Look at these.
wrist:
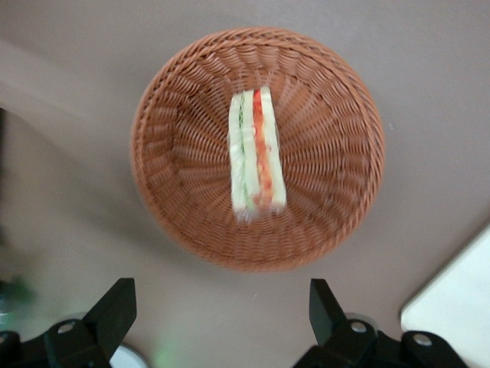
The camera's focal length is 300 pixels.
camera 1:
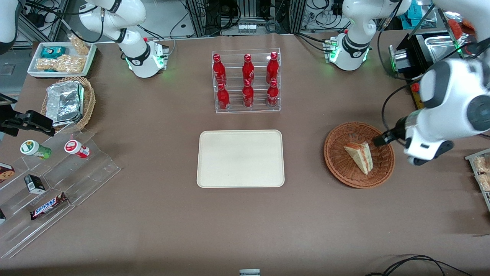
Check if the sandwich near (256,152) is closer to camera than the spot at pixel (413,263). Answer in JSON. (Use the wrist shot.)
{"value": true}
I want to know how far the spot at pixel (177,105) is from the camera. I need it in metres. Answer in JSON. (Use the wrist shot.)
{"value_m": 0.360}
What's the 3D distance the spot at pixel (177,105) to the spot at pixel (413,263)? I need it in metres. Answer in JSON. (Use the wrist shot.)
{"value_m": 0.400}
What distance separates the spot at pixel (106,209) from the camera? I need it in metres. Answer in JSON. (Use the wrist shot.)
{"value_m": 0.458}
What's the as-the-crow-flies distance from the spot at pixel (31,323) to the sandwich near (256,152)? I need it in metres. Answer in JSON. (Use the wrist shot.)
{"value_m": 0.596}
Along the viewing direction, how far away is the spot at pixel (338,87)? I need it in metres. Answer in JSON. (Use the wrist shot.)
{"value_m": 0.315}
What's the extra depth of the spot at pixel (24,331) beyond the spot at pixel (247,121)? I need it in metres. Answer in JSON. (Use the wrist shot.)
{"value_m": 0.271}
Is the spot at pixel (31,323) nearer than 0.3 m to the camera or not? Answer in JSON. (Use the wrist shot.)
{"value": false}
